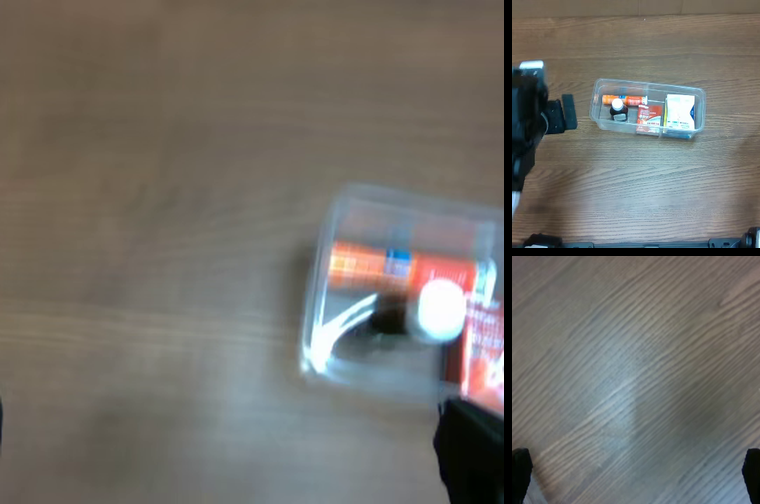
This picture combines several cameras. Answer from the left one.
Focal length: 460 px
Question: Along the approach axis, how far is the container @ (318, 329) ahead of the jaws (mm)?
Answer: approximately 250 mm

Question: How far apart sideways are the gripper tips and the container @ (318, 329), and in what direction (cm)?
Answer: right: 8.5 cm

